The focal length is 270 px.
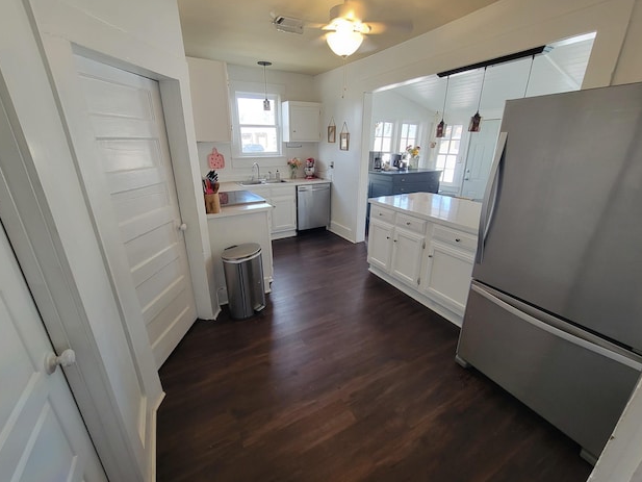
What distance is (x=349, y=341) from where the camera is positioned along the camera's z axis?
2.24 meters

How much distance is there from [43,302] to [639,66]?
9.96 ft

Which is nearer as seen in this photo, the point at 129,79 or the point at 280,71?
the point at 129,79

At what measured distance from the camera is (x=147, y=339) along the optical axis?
153 cm

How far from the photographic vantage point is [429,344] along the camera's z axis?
223 cm

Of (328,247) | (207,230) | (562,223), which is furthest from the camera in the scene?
(328,247)

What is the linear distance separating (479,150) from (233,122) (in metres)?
5.42

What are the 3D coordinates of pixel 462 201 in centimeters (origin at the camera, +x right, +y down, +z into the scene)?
(153, -43, 298)

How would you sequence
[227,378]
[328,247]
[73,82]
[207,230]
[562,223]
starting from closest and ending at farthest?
1. [73,82]
2. [562,223]
3. [227,378]
4. [207,230]
5. [328,247]

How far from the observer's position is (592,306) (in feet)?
4.31

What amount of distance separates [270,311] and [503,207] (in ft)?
6.72

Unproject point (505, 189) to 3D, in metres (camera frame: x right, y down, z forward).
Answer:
(1.05, -0.29, 1.57)

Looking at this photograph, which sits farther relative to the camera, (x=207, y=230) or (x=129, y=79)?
(x=207, y=230)

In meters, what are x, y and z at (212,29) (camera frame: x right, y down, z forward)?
(-1.10, -2.15, 2.77)

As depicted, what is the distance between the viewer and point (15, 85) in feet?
2.47

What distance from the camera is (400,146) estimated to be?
6.63 m

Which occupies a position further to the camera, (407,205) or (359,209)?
(359,209)

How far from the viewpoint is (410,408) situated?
1693 mm

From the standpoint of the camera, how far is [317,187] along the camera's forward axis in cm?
467

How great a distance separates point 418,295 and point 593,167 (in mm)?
1799

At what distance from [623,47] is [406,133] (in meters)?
5.23

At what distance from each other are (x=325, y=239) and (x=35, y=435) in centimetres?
395

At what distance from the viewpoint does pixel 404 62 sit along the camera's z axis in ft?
9.99
